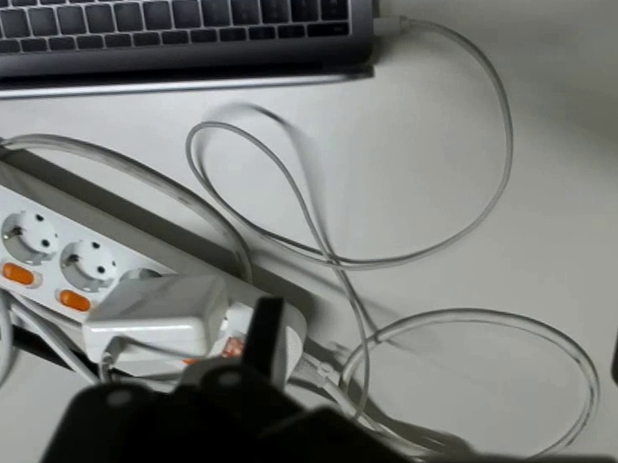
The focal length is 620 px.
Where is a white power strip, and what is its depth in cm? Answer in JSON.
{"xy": [19, 232], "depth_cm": 43.8}
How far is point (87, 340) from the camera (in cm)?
35.5
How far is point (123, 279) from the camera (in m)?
0.420
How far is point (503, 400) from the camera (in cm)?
50.6
